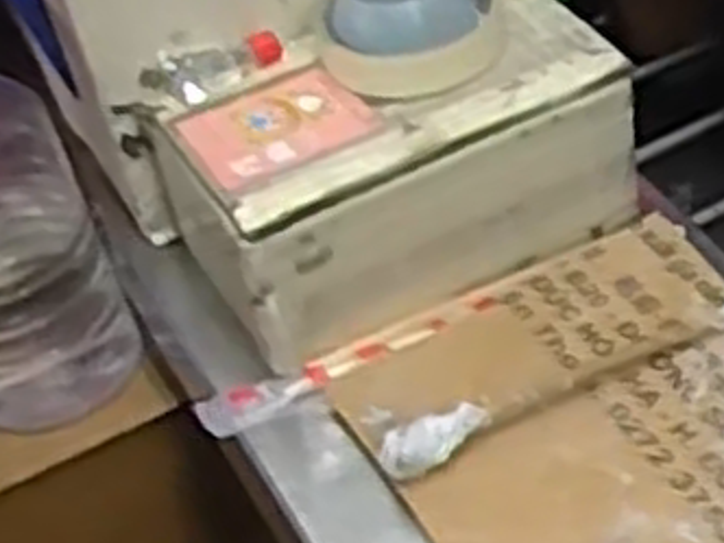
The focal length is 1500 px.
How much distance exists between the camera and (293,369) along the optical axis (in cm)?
68.1

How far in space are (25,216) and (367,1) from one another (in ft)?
0.673

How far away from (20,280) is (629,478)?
13.58 inches

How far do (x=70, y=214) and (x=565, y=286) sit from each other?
9.93 inches

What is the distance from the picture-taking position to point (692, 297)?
2.159 ft

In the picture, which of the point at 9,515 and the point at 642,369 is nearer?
the point at 642,369

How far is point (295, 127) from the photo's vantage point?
26.50 inches

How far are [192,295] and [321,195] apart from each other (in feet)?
0.483

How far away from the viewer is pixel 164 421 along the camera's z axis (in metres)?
0.810

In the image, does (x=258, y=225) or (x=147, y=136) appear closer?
(x=258, y=225)

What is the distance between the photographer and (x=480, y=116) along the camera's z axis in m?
0.668

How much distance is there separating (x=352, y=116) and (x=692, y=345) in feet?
0.592

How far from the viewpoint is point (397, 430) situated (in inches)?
23.87

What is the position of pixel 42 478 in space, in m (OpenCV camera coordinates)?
(-0.161, 0.106, 0.792)

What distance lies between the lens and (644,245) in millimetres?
691

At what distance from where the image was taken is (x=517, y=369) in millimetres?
638

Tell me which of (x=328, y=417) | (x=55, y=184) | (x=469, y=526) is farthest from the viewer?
(x=55, y=184)

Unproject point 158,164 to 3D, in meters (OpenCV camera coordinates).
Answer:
(-0.097, -0.051, 0.740)

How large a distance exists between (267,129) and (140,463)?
0.221m

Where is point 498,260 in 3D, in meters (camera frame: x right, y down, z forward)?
(0.065, -0.005, 0.709)

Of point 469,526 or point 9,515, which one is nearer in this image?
point 469,526

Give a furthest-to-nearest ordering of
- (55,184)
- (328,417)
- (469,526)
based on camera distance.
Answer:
(55,184) → (328,417) → (469,526)

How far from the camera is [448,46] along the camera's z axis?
684 mm
